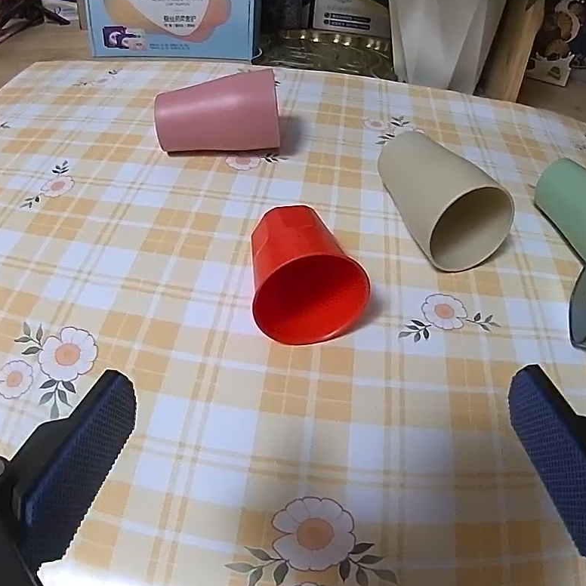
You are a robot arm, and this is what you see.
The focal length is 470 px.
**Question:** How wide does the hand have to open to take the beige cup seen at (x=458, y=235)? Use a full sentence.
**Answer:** Measured across, the beige cup seen at (x=458, y=235) comes to 6.4 cm.

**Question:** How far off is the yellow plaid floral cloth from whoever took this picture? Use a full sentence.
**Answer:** The distance between the lens and the yellow plaid floral cloth is 19.7 cm.

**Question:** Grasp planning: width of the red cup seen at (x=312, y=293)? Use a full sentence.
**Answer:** To fit around the red cup seen at (x=312, y=293), the fingers should spread 6.2 cm.

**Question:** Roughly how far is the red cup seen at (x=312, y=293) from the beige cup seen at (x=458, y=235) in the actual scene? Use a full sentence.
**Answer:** The actual distance between the red cup seen at (x=312, y=293) and the beige cup seen at (x=458, y=235) is close to 12.8 cm.

